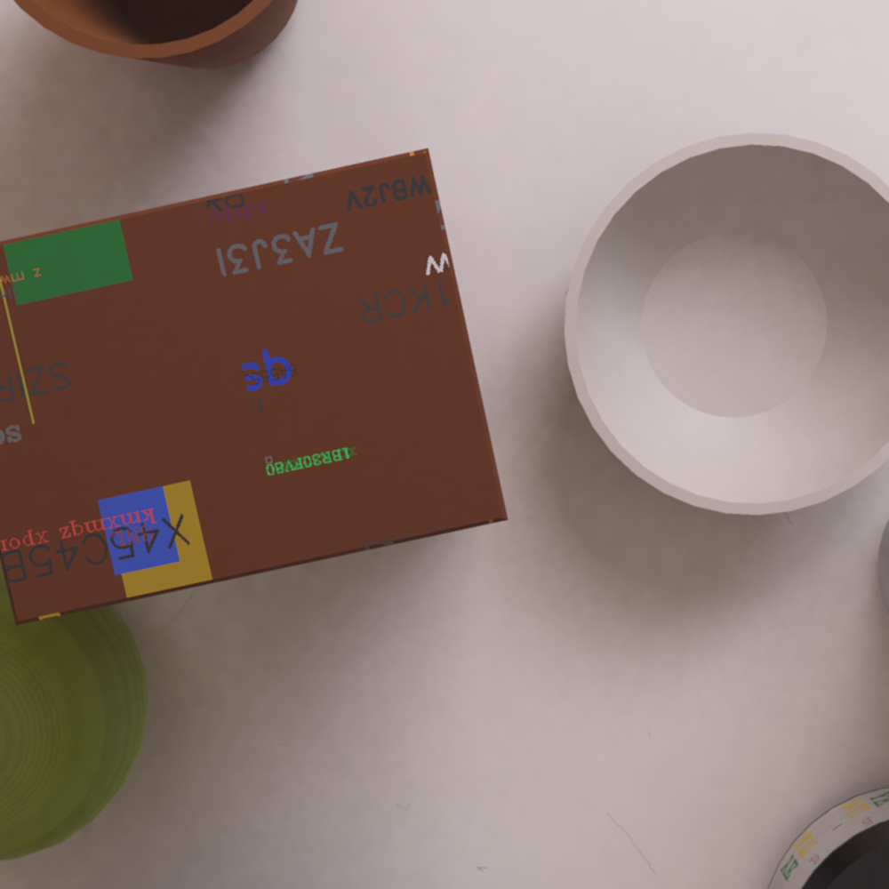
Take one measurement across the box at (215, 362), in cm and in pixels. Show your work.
True span ~ 6.8 cm
Edge pixels: (181, 202), (261, 572)
Span in the image = sqrt((261 - 181)**2 + (572 - 202)**2) = 379 px
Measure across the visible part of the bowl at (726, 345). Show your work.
True span ~ 9.7 cm
Edge pixels: (726, 136), (726, 512)
Span in the image = 512 - 136 = 376 px
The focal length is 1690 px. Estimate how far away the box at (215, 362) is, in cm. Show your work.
Distance from the camera = focal length * true span / span in the image = 1690 * 6.8 / 379 = 30.3 cm
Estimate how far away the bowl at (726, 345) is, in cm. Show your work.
Distance from the camera = focal length * true span / span in the image = 1690 * 9.7 / 376 = 43.6 cm
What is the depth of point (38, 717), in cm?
41.1
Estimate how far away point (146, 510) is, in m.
0.305
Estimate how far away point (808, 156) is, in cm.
43.8
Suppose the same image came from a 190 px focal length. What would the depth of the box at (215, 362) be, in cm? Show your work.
Distance from the camera = focal length * true span / span in the image = 190 * 6.8 / 379 = 3.4 cm
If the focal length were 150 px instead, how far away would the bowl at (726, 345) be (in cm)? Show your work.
Distance from the camera = focal length * true span / span in the image = 150 * 9.7 / 376 = 3.9 cm
